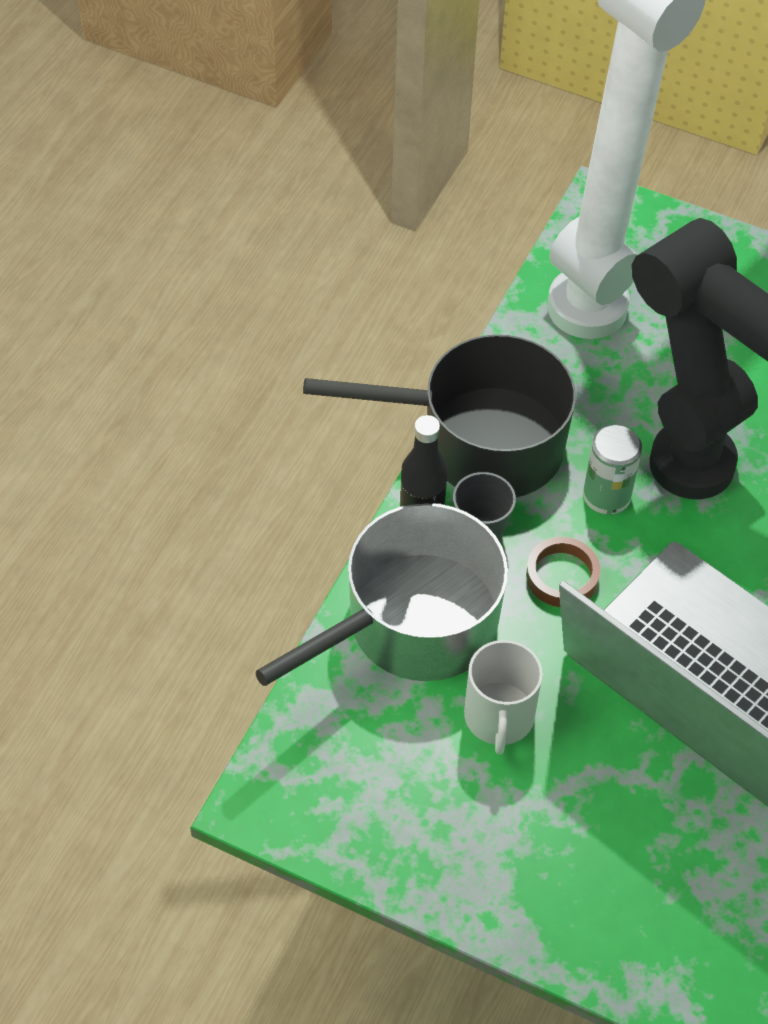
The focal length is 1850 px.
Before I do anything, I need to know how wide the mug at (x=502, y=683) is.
0.09 m.

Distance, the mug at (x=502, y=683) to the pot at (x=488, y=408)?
0.44 m.

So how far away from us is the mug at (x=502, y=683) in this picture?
2.36 m.

